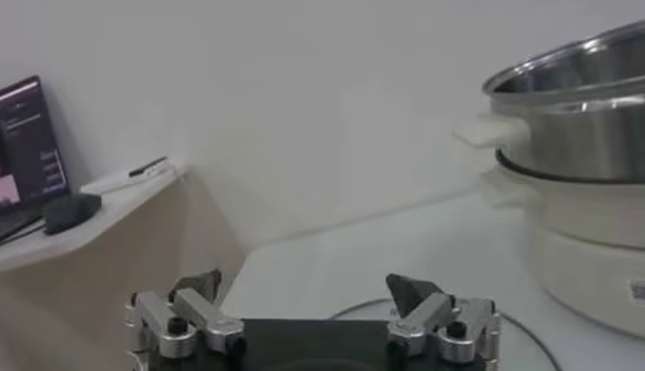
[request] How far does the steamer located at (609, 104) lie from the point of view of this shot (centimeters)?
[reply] about 31.1 centimeters
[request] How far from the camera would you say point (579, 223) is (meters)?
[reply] about 0.370 meters
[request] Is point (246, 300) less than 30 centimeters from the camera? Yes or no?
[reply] no
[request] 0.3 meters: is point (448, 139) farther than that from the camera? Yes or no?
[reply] yes
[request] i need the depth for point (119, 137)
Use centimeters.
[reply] about 80.5 centimeters
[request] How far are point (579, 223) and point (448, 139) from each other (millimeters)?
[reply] about 383 millimeters
